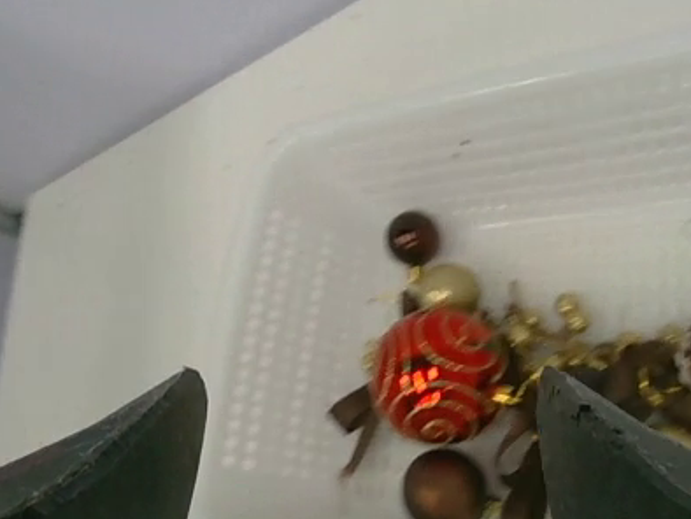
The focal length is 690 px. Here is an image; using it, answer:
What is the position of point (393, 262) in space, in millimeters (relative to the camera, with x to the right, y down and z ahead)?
(34, 2, 478)

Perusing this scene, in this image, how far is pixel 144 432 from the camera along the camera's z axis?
0.360 feet

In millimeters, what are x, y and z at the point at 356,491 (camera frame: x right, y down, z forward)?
(8, 151, 438)

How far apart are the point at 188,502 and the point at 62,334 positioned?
0.64 meters

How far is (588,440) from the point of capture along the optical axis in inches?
4.30

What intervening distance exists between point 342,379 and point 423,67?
249 mm

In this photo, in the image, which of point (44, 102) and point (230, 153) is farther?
point (44, 102)

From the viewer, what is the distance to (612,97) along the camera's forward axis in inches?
13.08

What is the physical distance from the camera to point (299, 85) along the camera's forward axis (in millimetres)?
623

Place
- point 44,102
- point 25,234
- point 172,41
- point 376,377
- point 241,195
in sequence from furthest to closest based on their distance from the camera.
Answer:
point 25,234
point 44,102
point 172,41
point 241,195
point 376,377

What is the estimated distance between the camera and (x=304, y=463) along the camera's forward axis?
1.409 feet

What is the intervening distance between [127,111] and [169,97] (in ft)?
0.18

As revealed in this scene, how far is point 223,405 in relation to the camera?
402 millimetres

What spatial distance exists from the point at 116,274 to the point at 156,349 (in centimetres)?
11.9

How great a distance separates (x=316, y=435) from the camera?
439 mm

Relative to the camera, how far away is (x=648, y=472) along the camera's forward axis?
0.09 meters

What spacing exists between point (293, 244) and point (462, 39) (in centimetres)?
21.0

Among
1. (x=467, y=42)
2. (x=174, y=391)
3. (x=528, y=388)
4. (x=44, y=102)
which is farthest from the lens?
(x=44, y=102)

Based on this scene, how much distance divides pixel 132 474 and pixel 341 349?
36.3cm

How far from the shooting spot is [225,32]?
65.9 cm

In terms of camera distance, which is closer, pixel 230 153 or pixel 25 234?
pixel 230 153

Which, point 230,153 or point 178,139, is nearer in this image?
point 230,153

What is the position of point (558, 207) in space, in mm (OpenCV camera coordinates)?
(129, -31, 412)
